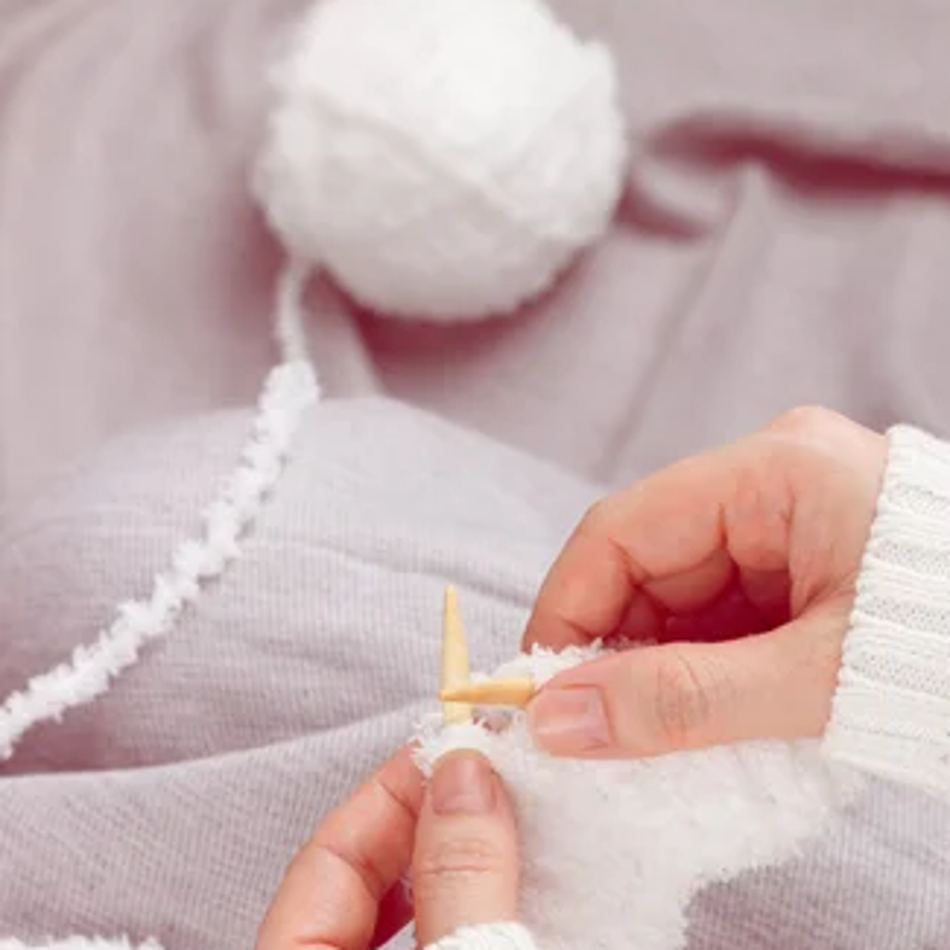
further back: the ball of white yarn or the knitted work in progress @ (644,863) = The ball of white yarn.
